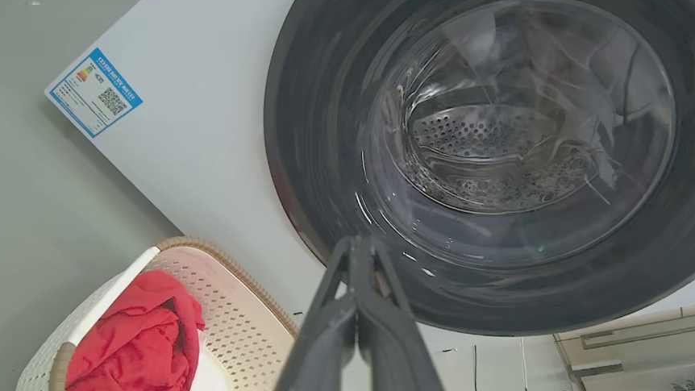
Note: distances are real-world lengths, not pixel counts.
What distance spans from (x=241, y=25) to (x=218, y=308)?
333 millimetres

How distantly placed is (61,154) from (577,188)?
64.2 centimetres

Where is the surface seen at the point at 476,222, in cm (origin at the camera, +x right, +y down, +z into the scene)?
(17.0, 3.5, 50.9)

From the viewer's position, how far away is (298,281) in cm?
55.3

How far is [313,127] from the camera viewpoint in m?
0.422

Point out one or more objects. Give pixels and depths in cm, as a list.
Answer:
- laundry basket (241, 330): 50.9 cm

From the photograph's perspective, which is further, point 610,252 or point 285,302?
point 285,302

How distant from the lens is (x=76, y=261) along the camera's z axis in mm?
474

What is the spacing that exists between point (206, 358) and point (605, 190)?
55.9cm

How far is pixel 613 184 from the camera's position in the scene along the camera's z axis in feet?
1.384

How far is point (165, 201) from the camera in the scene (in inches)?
21.49

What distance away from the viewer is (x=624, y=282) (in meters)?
0.431

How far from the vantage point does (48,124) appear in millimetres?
515

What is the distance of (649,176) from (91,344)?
1.947 ft

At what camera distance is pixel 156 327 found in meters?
0.446

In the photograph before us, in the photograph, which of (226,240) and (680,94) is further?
(226,240)

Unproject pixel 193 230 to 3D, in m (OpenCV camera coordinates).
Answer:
(-0.217, 0.050, 0.560)

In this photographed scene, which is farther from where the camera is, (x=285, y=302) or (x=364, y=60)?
(x=285, y=302)
